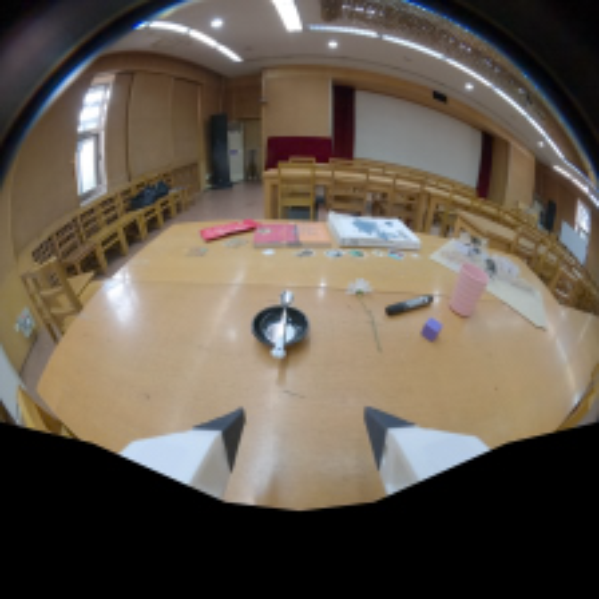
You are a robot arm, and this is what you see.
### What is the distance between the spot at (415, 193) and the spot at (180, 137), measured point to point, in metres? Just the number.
4.70

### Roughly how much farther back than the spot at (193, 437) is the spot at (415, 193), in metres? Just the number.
2.03

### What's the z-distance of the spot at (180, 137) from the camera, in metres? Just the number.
3.55

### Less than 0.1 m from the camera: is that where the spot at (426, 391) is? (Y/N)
N

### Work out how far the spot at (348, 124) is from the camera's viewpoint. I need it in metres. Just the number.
4.95

